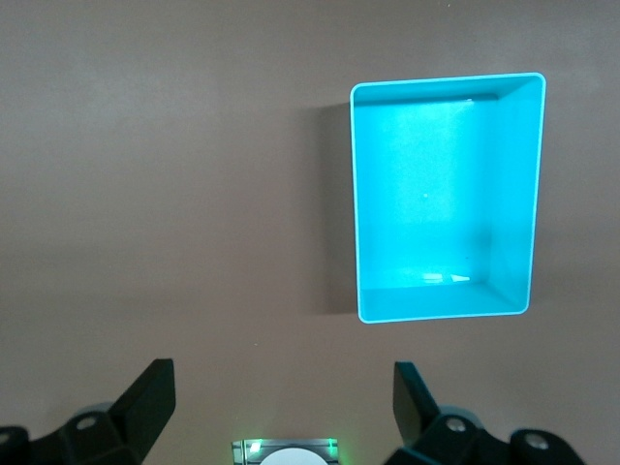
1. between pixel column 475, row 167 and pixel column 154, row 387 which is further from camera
pixel column 475, row 167
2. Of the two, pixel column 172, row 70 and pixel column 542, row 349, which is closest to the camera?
pixel column 172, row 70
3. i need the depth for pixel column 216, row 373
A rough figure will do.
26in
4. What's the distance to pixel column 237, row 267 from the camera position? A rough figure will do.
24in
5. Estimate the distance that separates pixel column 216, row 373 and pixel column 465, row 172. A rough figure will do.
21in
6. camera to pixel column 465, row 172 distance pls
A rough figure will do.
23in
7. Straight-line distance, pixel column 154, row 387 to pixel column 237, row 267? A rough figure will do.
19in
